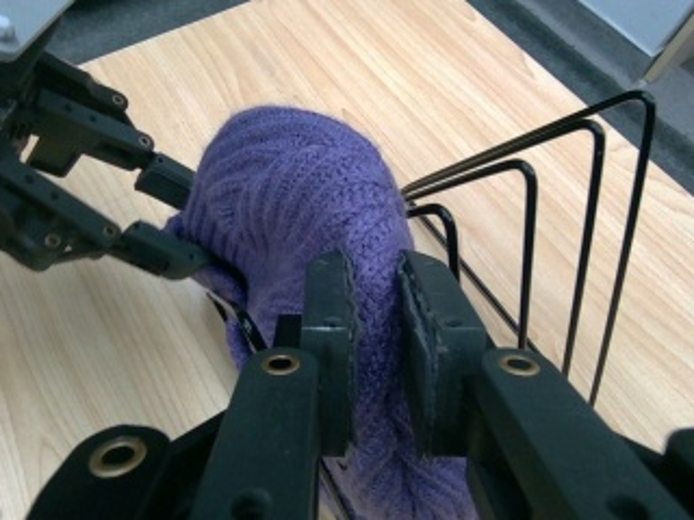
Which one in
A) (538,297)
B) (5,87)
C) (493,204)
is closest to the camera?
(5,87)

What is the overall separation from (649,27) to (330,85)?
1.169m

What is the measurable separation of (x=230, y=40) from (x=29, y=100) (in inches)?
10.32

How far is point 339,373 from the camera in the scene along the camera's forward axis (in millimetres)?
77

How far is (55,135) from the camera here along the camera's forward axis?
201 mm

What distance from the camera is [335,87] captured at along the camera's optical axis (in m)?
0.395

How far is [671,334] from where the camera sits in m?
0.313

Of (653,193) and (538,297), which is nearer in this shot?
(538,297)

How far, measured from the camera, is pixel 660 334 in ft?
1.025

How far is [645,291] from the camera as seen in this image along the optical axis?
0.327 meters

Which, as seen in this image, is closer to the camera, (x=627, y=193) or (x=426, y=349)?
(x=426, y=349)

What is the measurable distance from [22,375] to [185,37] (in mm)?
303

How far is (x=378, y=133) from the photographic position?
1.234ft

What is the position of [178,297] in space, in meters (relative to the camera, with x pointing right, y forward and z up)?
(-0.110, 0.305, -0.025)

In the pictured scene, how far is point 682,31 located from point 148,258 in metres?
1.391

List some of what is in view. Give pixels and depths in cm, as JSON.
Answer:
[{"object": "rack", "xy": [569, 185], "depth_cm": 36.4}]

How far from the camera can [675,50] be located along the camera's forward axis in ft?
3.849

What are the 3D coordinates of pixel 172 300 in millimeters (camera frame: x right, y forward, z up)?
(-114, 304, -26)
